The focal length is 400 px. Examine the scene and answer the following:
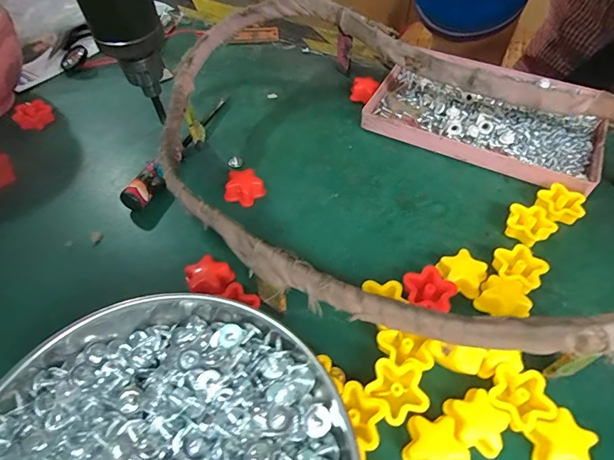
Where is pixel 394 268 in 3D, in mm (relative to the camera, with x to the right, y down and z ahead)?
(51, 22, 234)

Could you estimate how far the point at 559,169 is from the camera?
27.0cm

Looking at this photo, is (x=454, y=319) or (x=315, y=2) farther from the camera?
(x=315, y=2)

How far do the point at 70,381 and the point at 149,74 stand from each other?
196mm

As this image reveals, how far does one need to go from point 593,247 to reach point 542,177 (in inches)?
2.14

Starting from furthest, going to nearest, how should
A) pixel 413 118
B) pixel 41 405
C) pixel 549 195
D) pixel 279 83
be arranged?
1. pixel 279 83
2. pixel 413 118
3. pixel 549 195
4. pixel 41 405

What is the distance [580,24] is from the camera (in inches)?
14.08

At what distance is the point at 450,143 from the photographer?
0.910 feet

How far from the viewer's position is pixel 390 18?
1536 mm

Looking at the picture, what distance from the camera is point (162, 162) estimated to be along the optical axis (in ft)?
0.673

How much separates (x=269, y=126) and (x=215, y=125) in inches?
1.66

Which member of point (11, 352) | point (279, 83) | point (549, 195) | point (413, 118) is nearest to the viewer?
point (11, 352)

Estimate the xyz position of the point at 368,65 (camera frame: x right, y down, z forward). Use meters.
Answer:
(0.057, -0.152, 0.363)

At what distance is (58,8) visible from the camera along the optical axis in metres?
0.391

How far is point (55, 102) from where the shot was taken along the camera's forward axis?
12.96 inches

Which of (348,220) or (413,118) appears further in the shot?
(413,118)

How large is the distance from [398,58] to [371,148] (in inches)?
2.56

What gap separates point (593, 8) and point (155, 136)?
1.297 ft

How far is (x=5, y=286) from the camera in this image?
23.3cm

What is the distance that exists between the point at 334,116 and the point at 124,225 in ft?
0.574

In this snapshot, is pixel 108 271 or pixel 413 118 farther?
pixel 413 118

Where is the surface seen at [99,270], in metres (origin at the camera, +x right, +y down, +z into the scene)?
(-0.123, 0.024, 0.237)

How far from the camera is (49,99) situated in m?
0.332
